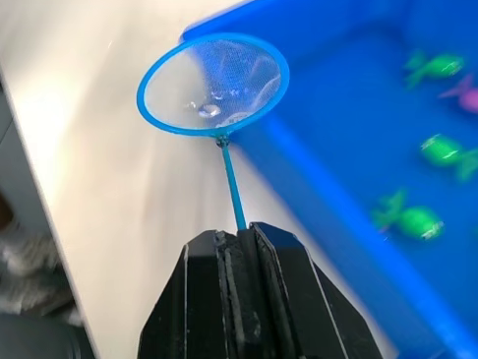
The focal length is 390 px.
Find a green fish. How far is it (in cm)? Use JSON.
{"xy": [417, 221], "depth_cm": 23.3}
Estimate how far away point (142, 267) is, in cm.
27.3
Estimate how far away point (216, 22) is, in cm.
27.4
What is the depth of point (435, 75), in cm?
29.7
